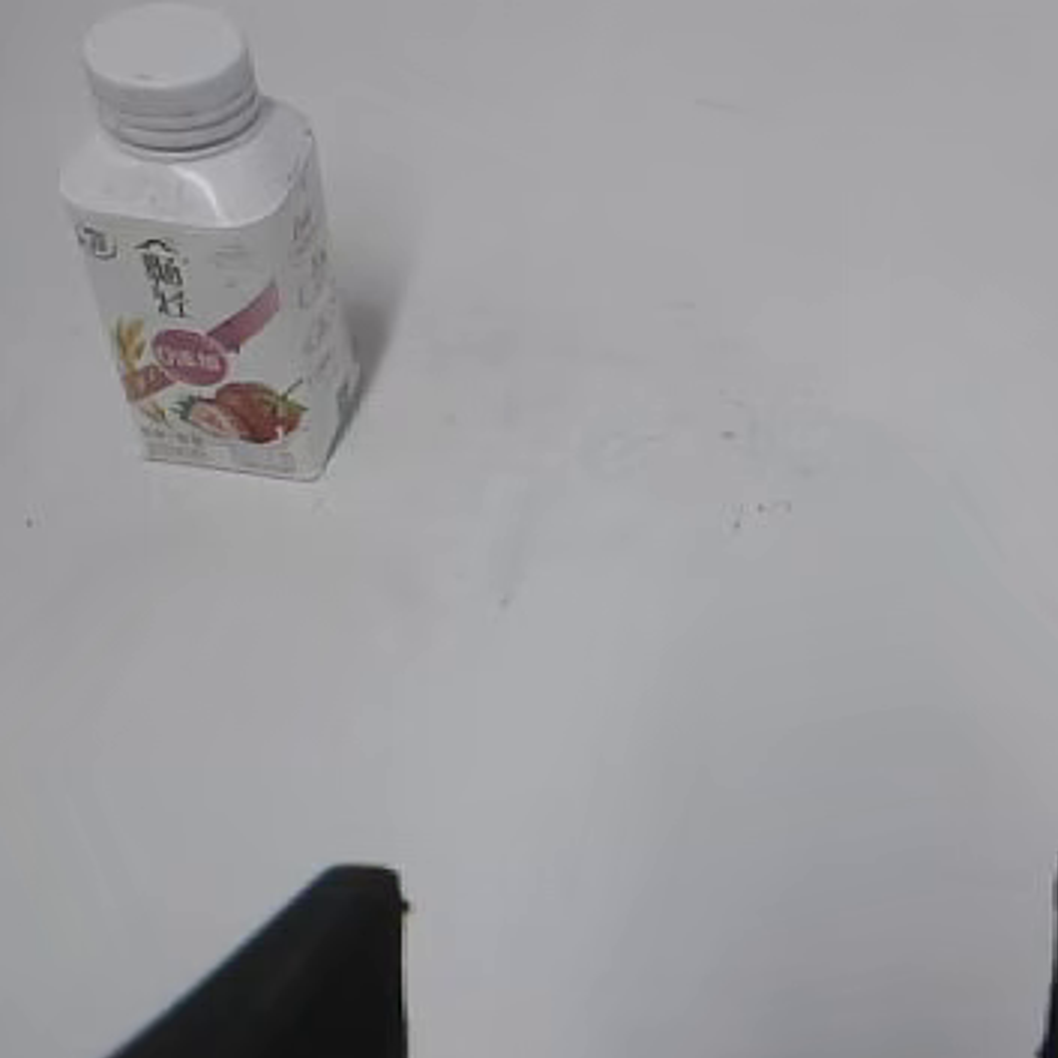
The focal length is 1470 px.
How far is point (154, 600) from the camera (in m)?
0.429
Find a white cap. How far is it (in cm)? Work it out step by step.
Location: (175, 82)
Opposite edges: (95, 94), (250, 59)
Apparent size = √((250 - 95)² + (94 - 59)²) = 159 px
Physical size ≈ 3.8 cm
Distance from the camera = focal length · physical size / apparent size = 1470 · 3.8 / 159 = 35.1 cm
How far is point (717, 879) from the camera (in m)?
0.389
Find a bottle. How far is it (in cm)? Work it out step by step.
Location: (193, 196)
Opposite edges: (88, 267), (324, 224)
Apparent size = √((324 - 88)² + (267 - 224)²) = 240 px
Physical size ≈ 6.1 cm
Distance from the camera = focal length · physical size / apparent size = 1470 · 6.1 / 240 = 37.4 cm
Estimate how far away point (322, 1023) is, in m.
0.095
